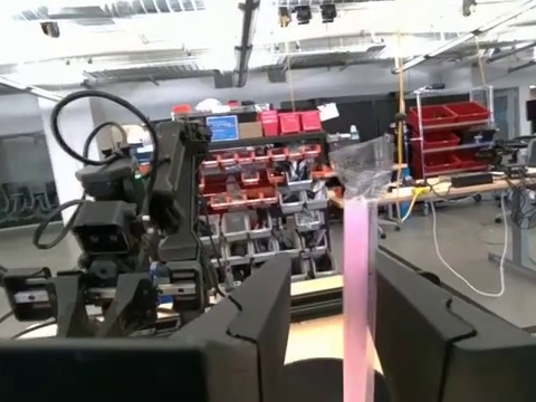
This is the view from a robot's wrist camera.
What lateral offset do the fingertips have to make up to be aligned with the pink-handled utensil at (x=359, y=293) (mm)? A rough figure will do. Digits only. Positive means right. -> 8
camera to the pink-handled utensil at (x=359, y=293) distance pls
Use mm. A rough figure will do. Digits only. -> 96
